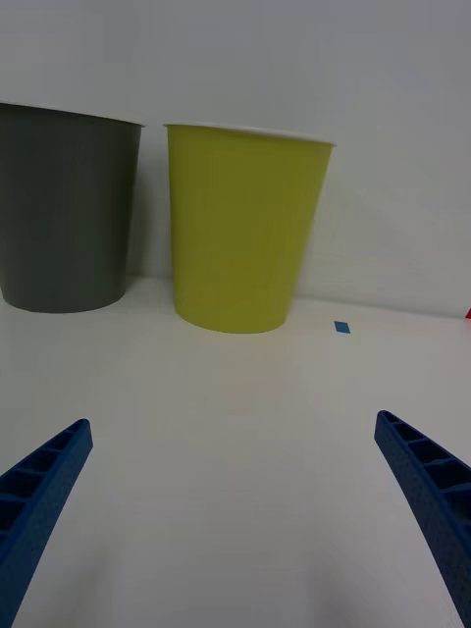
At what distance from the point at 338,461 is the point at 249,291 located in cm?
22.4

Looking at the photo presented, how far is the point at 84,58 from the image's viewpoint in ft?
1.669

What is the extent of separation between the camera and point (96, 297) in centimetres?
49.4

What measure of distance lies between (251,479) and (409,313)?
0.462m

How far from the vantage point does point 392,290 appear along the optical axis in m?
0.618

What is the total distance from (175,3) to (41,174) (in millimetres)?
285

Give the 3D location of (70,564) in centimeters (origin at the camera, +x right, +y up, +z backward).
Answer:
(-8.6, -13.0, -19.9)

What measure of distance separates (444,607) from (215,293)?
34.2 cm

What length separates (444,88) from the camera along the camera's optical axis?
49.3cm

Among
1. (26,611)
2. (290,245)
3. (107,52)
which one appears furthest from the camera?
(107,52)

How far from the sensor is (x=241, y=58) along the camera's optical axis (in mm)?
495

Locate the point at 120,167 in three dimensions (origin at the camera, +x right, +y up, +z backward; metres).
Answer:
(-0.132, 0.171, -0.445)

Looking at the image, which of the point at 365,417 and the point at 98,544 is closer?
the point at 98,544

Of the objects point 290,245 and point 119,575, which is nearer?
point 119,575

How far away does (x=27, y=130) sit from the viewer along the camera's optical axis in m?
0.370

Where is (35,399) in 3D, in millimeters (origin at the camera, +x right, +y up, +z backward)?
(-165, -71, -318)

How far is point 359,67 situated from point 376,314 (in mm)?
341

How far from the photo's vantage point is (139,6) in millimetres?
479

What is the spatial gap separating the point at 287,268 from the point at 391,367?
167mm

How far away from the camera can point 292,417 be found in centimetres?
33.5

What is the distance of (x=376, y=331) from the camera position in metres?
0.535

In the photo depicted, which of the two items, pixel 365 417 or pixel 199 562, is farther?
pixel 365 417

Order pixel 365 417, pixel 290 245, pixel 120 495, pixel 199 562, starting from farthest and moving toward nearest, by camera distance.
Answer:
pixel 290 245, pixel 365 417, pixel 120 495, pixel 199 562
